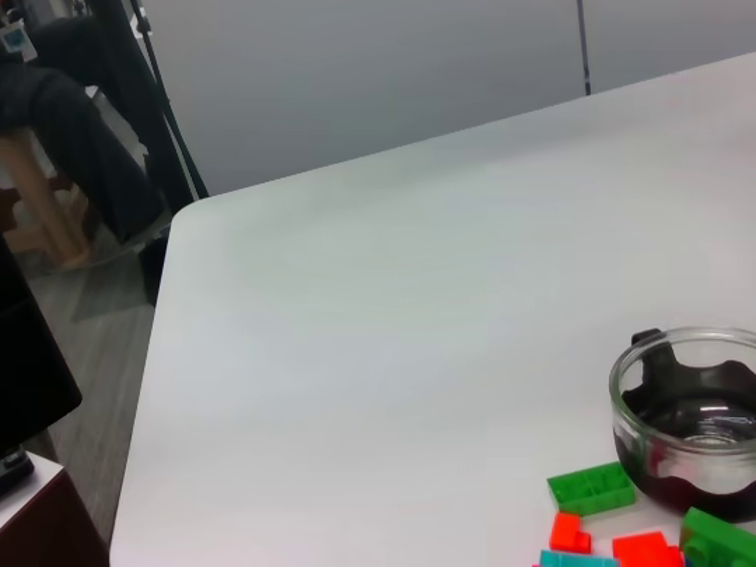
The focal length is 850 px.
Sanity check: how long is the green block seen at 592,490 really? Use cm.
3
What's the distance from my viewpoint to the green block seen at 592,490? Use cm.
35
